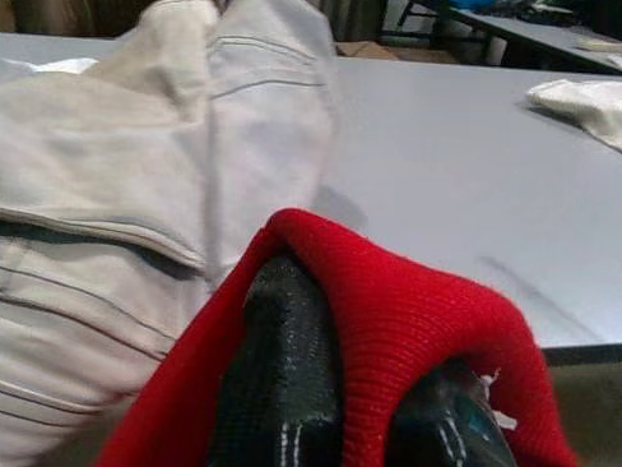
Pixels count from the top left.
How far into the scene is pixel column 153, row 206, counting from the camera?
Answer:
21.8 centimeters.
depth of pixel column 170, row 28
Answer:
35.4 centimeters.
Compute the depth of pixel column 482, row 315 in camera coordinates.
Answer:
6.4 centimeters.
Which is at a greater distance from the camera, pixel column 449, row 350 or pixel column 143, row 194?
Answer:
Pixel column 143, row 194.
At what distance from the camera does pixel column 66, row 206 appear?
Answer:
19.8 centimeters.
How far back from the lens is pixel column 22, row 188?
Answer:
19.6 centimeters.
